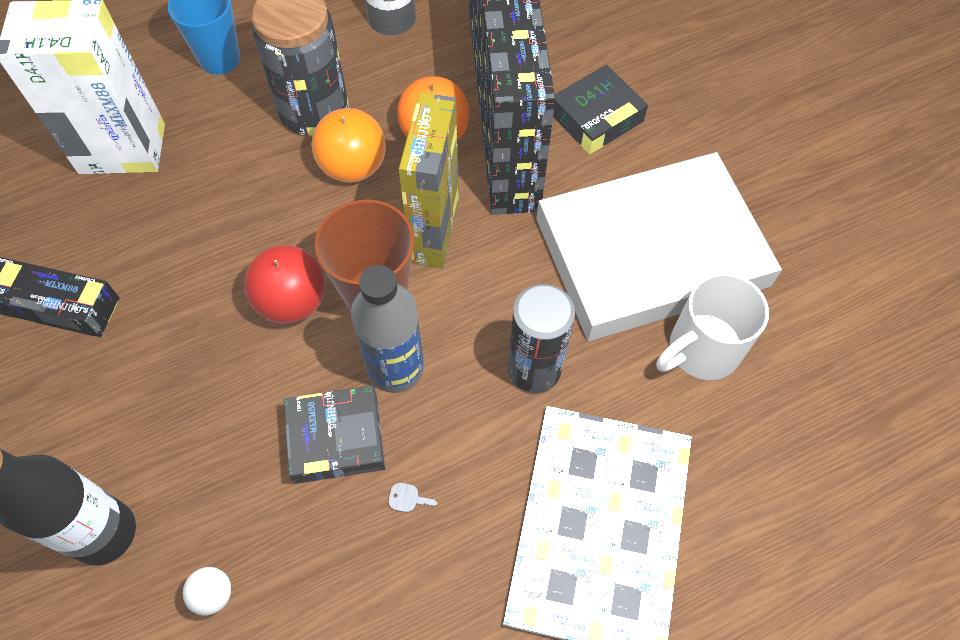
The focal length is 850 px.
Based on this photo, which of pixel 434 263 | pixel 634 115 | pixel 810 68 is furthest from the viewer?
pixel 810 68

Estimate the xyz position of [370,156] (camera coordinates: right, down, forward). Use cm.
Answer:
(-11.6, -17.3, 90.0)

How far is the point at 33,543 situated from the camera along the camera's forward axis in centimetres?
77.1

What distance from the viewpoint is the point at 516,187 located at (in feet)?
2.905

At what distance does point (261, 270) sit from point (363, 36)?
381mm

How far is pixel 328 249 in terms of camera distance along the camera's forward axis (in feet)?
2.687

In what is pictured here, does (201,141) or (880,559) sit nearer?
(880,559)

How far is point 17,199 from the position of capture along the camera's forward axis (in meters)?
0.934

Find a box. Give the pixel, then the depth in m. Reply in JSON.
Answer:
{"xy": [333, 434], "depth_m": 0.789}

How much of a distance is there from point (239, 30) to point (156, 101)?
0.139 m

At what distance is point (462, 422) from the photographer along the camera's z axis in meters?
0.824

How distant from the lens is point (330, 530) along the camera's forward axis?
77.8 centimetres

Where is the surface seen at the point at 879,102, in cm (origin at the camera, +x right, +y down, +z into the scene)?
(47.0, -25.6, 100.2)

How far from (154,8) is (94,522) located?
66.8cm

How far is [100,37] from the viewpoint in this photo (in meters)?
0.807

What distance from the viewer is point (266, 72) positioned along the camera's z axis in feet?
2.954

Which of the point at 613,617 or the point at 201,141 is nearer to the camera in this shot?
the point at 613,617

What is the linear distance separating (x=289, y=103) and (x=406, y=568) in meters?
0.504
